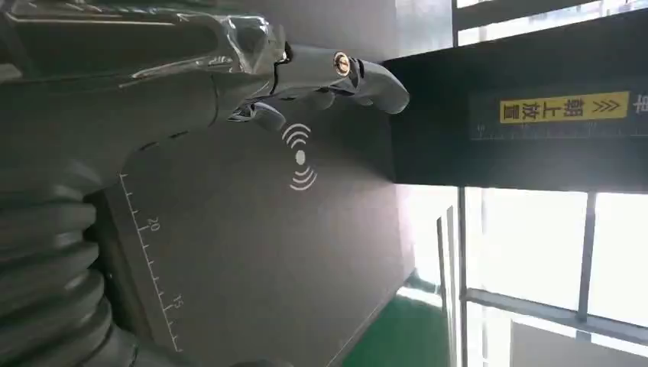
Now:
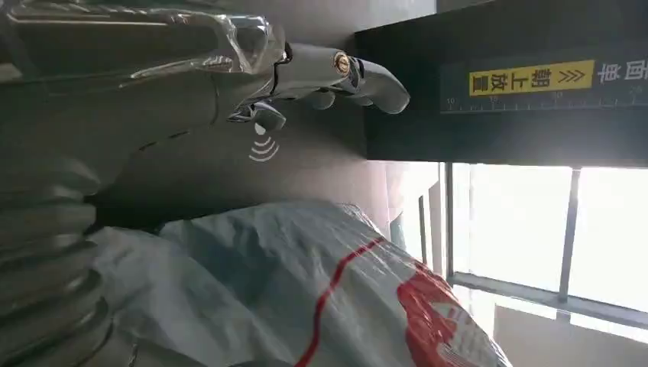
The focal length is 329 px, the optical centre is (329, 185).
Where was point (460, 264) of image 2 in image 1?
[472, 281]
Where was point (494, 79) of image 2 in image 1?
[526, 108]
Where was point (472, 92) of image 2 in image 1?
[503, 120]
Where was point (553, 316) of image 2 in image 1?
[573, 335]
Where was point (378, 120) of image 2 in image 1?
[406, 145]
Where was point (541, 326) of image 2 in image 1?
[560, 345]
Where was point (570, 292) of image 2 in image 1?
[590, 311]
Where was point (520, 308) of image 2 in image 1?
[537, 327]
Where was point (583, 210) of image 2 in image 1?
[601, 226]
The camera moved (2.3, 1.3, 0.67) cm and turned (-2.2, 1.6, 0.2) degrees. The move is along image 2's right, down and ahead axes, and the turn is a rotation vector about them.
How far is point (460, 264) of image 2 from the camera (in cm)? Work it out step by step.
Match in image 1: (472, 281)
Lens distortion: small
Without the rotation = (472, 281) rotated by (2.2, -1.6, -0.2) degrees = (460, 266)
Shift in y = 266 - 264 = 2 px, too small to triangulate
Estimated depth ≈ 263.8 cm
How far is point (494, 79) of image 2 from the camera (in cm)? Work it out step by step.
Match in image 1: (526, 108)
Lens distortion: small
Without the rotation = (526, 108) rotated by (2.2, -1.6, -0.2) degrees = (515, 95)
Shift in x = 515 - 494 = 21 px
Pixels from centre = 515 - 329 = 186 px
Depth = (focal length · move right - pixels from centre · move ahead) / shift = (329 · 2.3 - 186 · 0.67) / 21 = (756.7 - 124.62) / 21 = 632.08 / 21 = 30.1 cm
